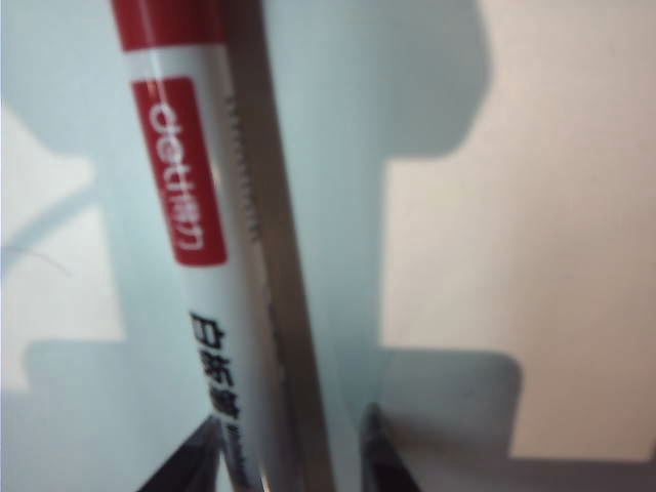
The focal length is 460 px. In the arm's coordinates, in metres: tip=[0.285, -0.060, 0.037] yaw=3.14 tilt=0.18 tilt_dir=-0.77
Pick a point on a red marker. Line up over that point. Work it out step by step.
Red marker: at (171, 38)
Where the gripper would land: (291, 433)
Offset right in the image ≈ -0.014 m
Offset up in the image ≈ 0.073 m
Image right, in the arm's axes = (cos(yaw), sin(yaw)) = (cos(3.14), sin(3.14)) = (-1.000, 0.002)
Image up, in the arm's axes = (-sin(yaw), cos(yaw)) = (-0.002, -1.000)
Move = offset right × image right + offset up × image up = -0.014 × (-1.000, 0.002) + 0.073 × (-0.002, -1.000) = (0.014, -0.073) m
New position = tip + move = (0.285, -0.060) + (0.014, -0.073) = (0.299, -0.133) m
Length of the move = √(0.014² + (-0.073)²) = 0.074 m
Lined up before the move (within 0.02 m)? 0.074 ≥ 0.02, so no
